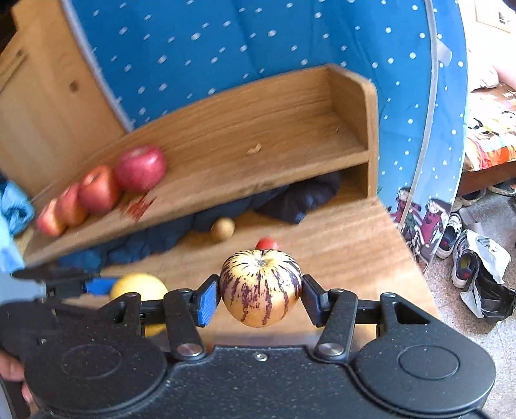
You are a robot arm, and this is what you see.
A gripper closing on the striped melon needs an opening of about 4.3 cm.
